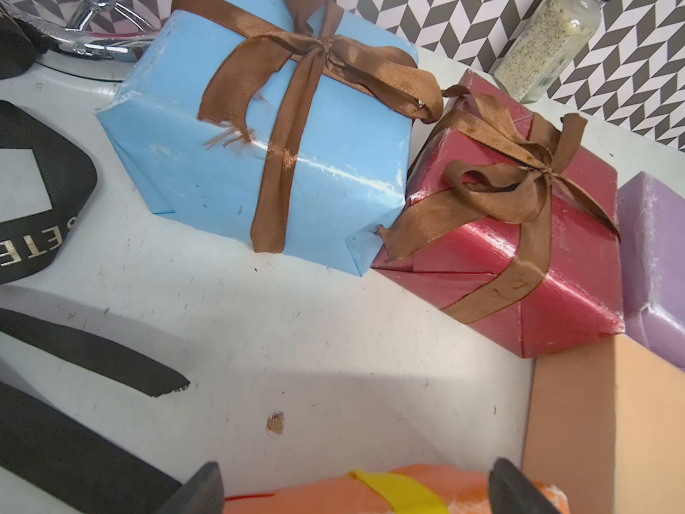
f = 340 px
3D dist pixel (522, 72) to pixel (397, 74): 28.4 cm
3D dist pixel (229, 107) to pixel (60, 61): 17.6 cm
3D dist pixel (670, 459) to pixel (18, 169): 38.7 cm
pixel (60, 61) depth estimate: 23.3 cm
extra camera distance pixel (665, 40) compared to pixel (229, 107): 26.3 cm
